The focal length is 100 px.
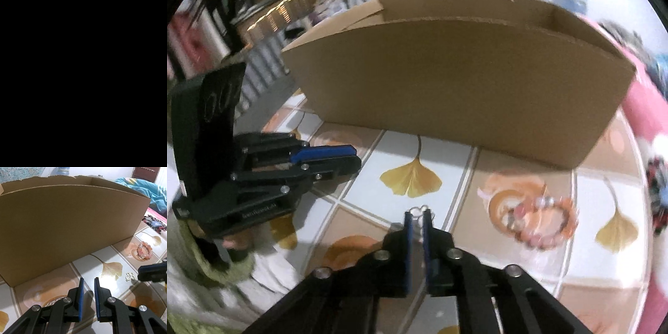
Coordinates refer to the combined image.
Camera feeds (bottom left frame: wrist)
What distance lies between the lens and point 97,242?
6.42 inches

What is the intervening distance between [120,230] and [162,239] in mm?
178

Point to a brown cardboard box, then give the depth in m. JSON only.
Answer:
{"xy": [55, 230], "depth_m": 0.096}

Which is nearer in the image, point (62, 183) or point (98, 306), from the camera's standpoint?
point (98, 306)

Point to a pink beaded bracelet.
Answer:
(145, 251)

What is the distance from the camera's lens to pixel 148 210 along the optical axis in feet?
1.449

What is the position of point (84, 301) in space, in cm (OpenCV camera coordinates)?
(0.1, 6.4, 11.6)

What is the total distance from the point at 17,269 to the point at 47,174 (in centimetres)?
215.4

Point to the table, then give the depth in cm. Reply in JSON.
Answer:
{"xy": [105, 266], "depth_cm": 16.2}

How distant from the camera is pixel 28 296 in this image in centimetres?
10.6

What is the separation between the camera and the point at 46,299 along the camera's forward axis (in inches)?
4.30

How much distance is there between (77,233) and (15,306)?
0.122 m

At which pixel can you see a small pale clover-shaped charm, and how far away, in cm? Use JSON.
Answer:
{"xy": [130, 277], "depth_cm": 15.2}

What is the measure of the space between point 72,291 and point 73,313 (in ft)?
0.094

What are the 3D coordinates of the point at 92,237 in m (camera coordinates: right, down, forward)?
(0.012, -0.019, 0.143)

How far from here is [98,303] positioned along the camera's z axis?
0.248 ft

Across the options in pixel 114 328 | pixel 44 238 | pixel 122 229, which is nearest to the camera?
pixel 114 328

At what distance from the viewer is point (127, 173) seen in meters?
2.131

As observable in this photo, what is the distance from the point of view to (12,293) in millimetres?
102

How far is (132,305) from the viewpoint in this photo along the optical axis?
0.380 feet

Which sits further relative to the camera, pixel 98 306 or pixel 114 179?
pixel 114 179
